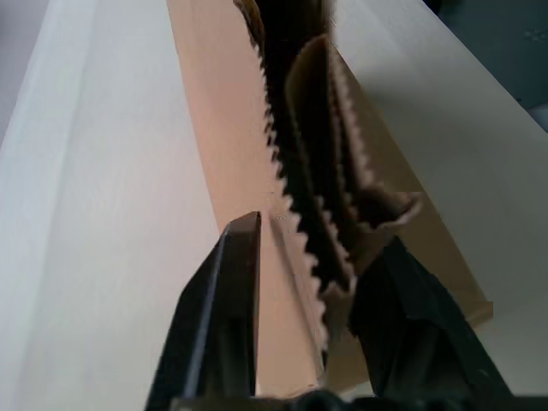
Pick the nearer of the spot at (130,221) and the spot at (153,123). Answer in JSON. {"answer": "spot at (130,221)"}
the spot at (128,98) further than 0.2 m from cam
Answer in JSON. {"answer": true}
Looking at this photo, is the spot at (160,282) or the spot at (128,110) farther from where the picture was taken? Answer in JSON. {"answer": "spot at (128,110)"}
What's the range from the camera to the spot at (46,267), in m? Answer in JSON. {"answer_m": 0.198}
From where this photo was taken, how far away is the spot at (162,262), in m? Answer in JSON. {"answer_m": 0.191}
